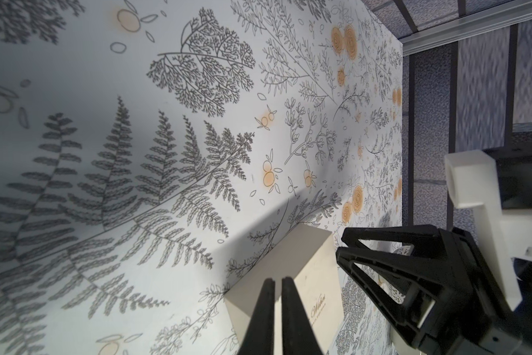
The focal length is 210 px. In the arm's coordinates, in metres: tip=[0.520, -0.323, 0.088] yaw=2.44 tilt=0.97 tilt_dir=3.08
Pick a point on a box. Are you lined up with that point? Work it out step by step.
Box: at (302, 256)
Spot straight below the gripper: (206, 256)
Offset right in the picture ≈ 0.064 m
Offset up in the picture ≈ -0.010 m
Picture right, in the arm's axes = (cos(yaw), sin(yaw)) = (cos(2.44), sin(2.44)) = (-0.764, 0.645)
Picture up, in the arm's axes = (-sin(yaw), cos(yaw)) = (-0.645, -0.764)
Move = offset right × picture right + offset up × picture up = 0.064 × (-0.764, 0.645) + (-0.010) × (-0.645, -0.764) = (-0.042, 0.049) m
Goal = tip + move = (0.520, -0.323) + (-0.042, 0.049) = (0.478, -0.274) m
Distance to move = √((-0.042)² + 0.049²) = 0.065 m
Lined up (within 0.02 m)? 0.065 ≥ 0.02, so no
